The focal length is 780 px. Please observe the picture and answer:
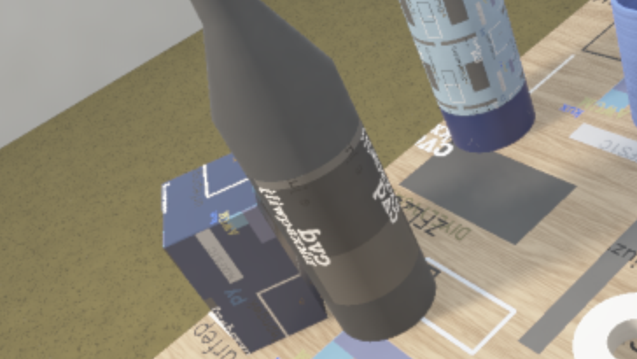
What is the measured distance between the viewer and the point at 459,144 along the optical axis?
65.3 centimetres

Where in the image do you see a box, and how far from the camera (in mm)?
(237, 256), 524 mm

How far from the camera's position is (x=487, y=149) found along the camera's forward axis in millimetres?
637

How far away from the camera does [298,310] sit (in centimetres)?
55.9

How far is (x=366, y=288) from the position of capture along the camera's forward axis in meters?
0.50

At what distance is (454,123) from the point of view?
637mm

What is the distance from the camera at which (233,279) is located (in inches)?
21.03
